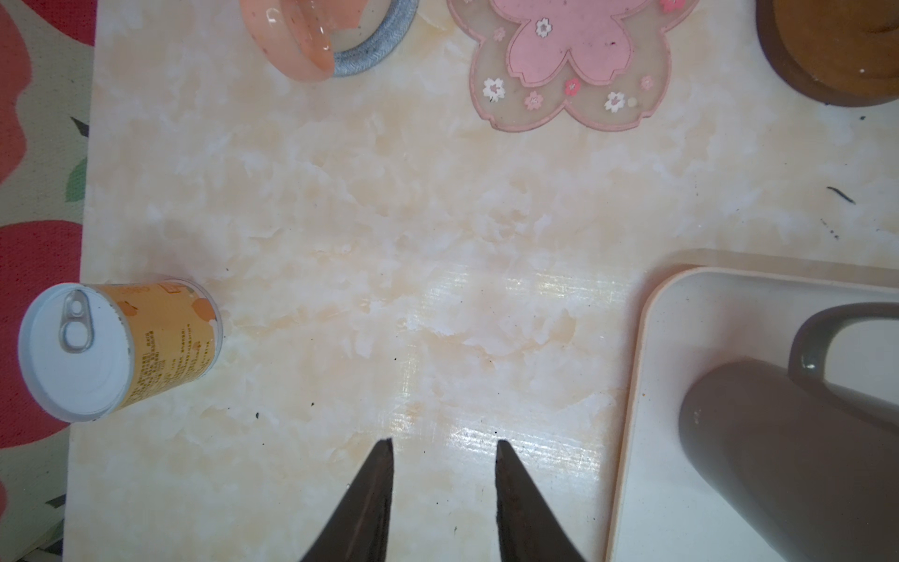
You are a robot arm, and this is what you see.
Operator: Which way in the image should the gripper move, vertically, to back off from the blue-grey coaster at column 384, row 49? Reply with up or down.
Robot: down
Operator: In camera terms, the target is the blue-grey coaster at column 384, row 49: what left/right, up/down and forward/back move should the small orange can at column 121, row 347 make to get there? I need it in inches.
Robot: right by 5.5 / up by 7.0 / forward by 1.3
